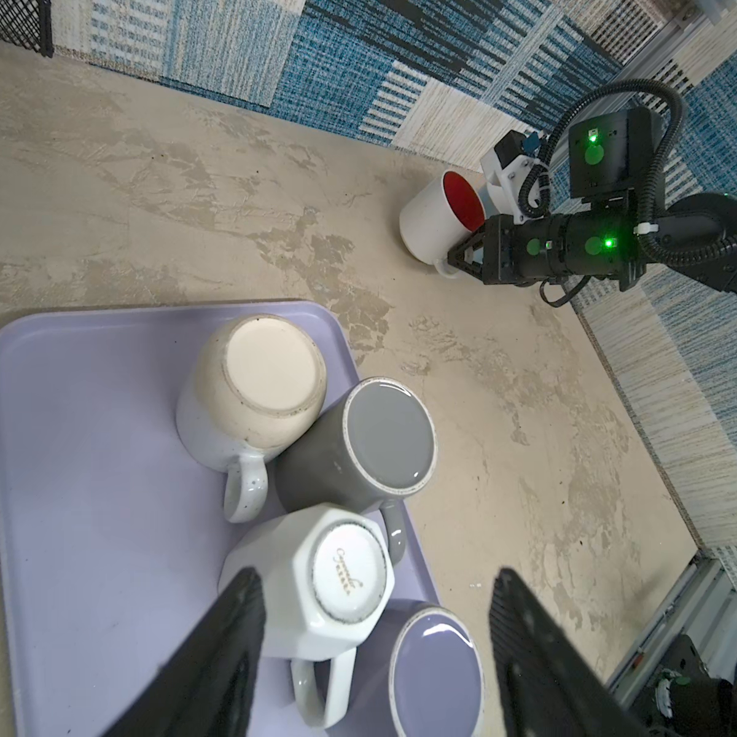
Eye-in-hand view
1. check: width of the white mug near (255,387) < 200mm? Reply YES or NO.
YES
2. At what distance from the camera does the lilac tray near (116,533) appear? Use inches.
10.3
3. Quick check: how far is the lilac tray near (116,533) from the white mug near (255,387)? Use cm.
12.6
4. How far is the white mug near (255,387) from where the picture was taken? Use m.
0.254
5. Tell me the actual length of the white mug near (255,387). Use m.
0.113
